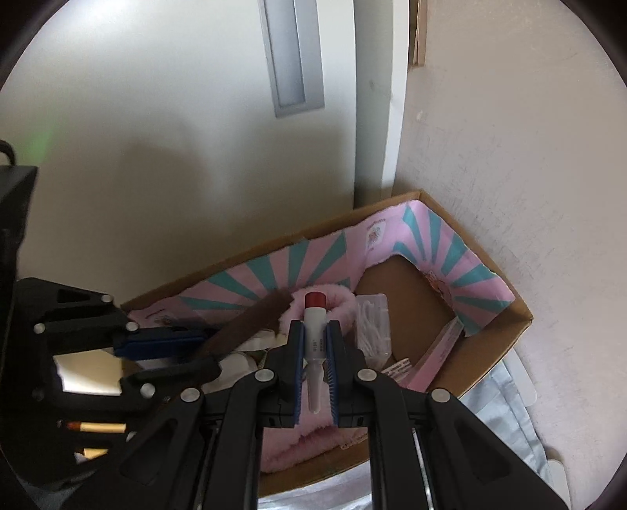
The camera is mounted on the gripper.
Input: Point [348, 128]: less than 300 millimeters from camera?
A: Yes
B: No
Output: A
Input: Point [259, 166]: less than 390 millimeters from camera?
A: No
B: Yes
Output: B
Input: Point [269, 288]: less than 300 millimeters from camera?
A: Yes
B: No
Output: A
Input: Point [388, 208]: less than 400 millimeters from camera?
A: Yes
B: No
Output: A
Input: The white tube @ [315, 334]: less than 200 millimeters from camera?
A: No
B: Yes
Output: B
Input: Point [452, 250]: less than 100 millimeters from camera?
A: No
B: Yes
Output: A
